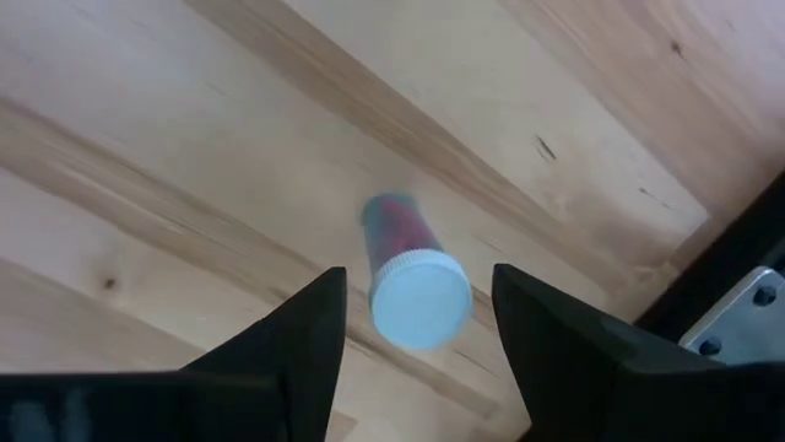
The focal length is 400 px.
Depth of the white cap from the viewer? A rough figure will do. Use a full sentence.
The white cap appears at a camera distance of 9 cm.
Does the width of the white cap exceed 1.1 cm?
yes
